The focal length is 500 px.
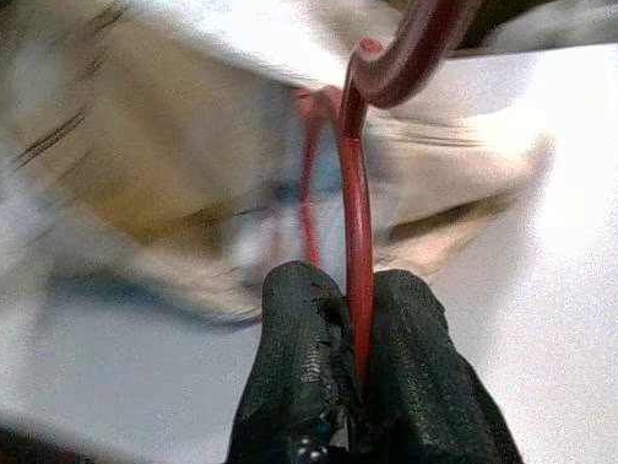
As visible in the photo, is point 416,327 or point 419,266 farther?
point 419,266

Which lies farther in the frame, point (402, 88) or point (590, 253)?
point (590, 253)

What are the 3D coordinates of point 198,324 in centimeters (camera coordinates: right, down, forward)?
(-6.7, 5.6, 29.9)

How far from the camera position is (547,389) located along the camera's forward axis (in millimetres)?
218

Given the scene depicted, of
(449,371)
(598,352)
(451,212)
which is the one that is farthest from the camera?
(451,212)

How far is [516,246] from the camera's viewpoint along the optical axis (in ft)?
1.028

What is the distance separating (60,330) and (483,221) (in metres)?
0.294

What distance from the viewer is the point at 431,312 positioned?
0.260ft

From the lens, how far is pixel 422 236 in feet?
1.091

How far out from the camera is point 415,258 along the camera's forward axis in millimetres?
315

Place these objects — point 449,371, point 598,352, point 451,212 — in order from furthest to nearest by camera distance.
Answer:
point 451,212 → point 598,352 → point 449,371

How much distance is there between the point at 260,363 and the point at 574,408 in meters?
0.191

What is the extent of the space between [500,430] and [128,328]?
289mm

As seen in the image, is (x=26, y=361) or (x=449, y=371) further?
(x=26, y=361)

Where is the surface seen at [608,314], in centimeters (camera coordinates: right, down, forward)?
(15.1, 4.2, 24.9)

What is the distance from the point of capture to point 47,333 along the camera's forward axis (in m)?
0.329

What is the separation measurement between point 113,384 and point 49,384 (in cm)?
4.6

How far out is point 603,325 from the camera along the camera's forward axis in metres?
0.243

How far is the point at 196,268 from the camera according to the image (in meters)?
0.284

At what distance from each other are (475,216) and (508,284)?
0.072 metres

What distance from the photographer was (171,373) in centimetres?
26.9

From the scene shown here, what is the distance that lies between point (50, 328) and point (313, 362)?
324 millimetres

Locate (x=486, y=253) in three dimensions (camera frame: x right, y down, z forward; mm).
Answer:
(111, 14, 312)
